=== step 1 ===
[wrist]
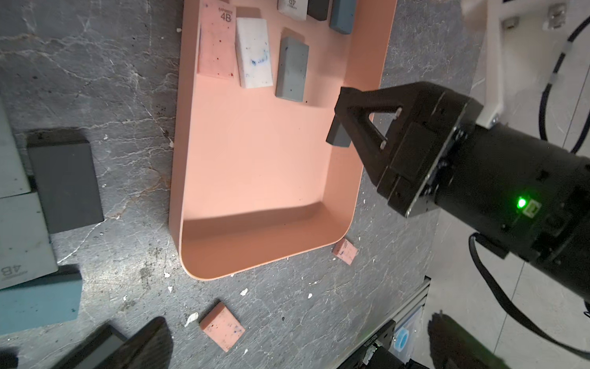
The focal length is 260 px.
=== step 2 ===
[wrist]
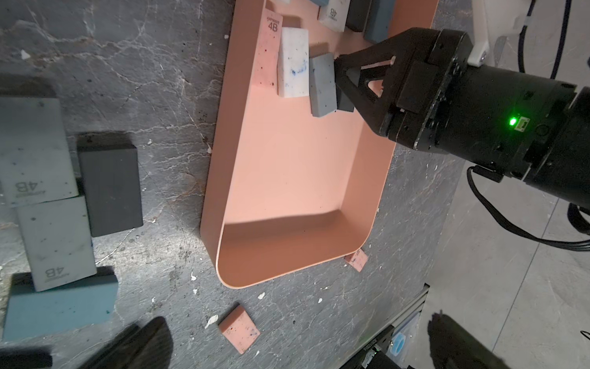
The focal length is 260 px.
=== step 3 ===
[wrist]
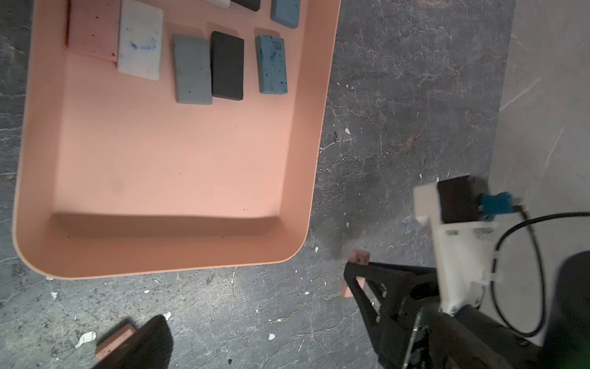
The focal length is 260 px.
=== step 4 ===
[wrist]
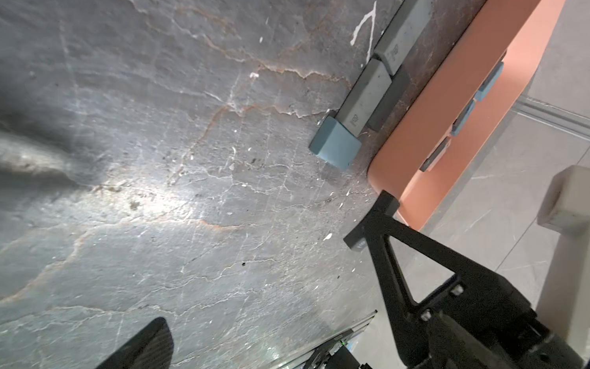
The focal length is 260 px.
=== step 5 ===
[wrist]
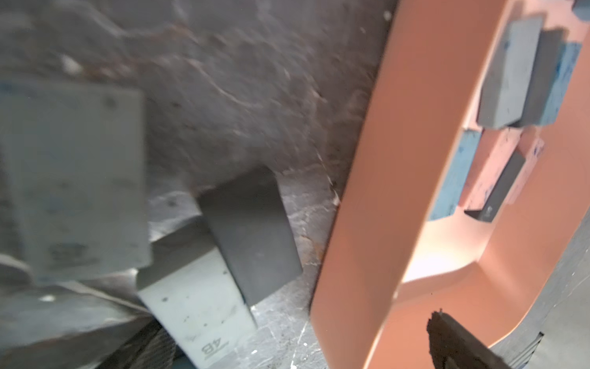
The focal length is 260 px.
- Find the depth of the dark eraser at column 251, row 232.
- 8.6 centimetres
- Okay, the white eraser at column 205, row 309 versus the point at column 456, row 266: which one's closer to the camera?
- the white eraser at column 205, row 309
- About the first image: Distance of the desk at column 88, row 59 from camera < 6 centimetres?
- nope
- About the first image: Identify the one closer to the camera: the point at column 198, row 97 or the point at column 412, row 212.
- the point at column 412, row 212
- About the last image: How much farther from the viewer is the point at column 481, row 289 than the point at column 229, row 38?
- 13.2 centimetres
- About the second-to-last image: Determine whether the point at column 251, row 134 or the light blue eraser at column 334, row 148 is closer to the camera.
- the point at column 251, row 134
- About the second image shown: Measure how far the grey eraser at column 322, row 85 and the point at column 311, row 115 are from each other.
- 2.6 centimetres
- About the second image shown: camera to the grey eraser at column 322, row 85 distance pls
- 21.2 centimetres
